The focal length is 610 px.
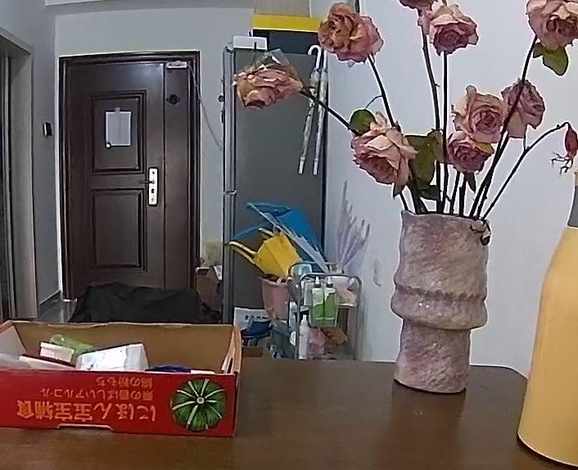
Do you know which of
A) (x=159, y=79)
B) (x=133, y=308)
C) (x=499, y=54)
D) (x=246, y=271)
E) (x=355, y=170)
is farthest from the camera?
(x=159, y=79)

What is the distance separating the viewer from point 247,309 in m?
3.343

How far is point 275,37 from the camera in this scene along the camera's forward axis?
337.9 cm

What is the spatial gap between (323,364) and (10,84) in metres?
3.966

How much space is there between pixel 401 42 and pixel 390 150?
138.3 cm

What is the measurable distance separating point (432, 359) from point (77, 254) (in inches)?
177.92

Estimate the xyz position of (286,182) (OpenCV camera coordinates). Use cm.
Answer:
(-0.6, -29.1, 335.7)

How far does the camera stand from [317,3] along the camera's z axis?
11.723ft

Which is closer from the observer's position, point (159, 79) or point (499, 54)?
point (499, 54)

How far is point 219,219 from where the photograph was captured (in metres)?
4.978

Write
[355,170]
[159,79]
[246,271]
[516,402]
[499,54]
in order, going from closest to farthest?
[516,402], [499,54], [355,170], [246,271], [159,79]

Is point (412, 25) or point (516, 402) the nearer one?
point (516, 402)

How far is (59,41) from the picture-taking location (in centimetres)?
471.0

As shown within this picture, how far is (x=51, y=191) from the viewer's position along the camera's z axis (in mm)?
4623

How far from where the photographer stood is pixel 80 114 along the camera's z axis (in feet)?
15.770

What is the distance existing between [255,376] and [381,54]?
1631 mm

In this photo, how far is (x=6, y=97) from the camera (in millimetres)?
3905

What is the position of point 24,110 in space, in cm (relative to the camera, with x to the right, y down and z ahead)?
(-185.7, -98.2, 412.3)

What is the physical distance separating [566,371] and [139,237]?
4596mm

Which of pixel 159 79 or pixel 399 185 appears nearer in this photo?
pixel 399 185

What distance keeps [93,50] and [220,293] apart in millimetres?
2318

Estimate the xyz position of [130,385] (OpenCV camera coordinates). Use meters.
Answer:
(-0.159, 0.150, 0.588)

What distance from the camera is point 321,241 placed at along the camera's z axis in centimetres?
332.2
